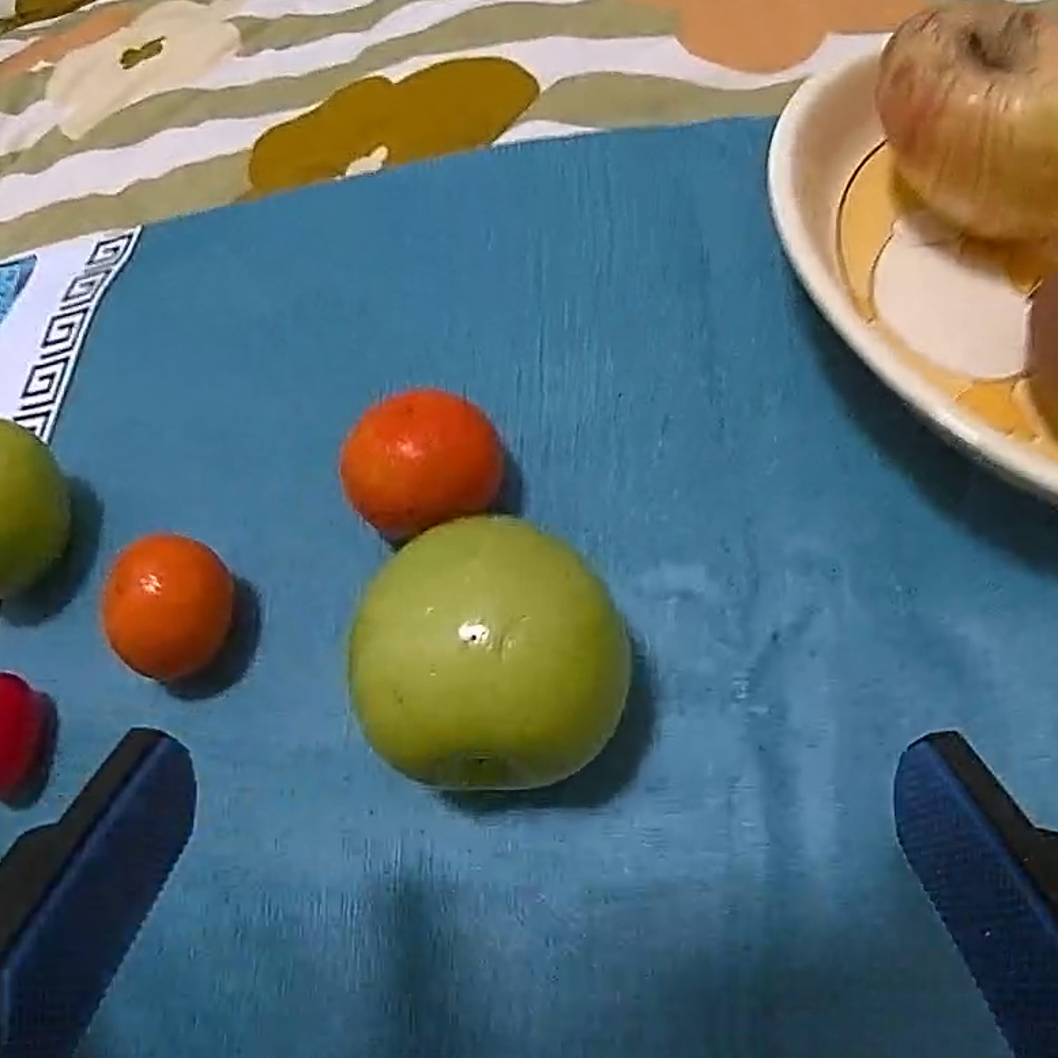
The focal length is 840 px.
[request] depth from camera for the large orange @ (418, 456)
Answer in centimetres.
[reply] 18.6 centimetres.
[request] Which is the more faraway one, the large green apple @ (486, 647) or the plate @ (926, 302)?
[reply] The plate.
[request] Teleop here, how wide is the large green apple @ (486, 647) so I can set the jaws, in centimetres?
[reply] 5.2 centimetres.
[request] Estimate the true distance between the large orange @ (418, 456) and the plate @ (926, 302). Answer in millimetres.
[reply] 141 millimetres.
